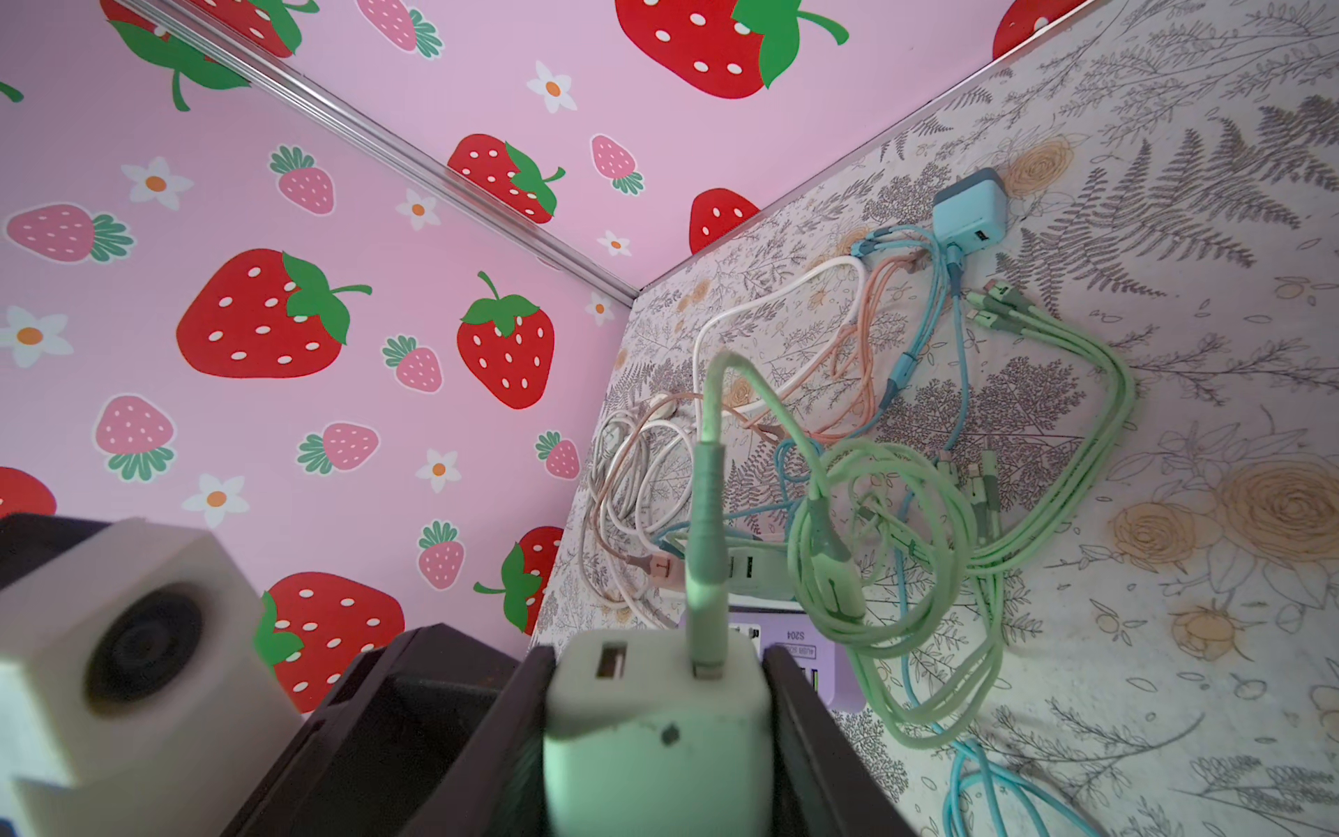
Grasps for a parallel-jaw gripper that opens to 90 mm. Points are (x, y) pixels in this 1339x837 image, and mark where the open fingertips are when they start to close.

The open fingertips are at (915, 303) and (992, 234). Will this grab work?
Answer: No

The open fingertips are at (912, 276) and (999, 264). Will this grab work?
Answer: Yes

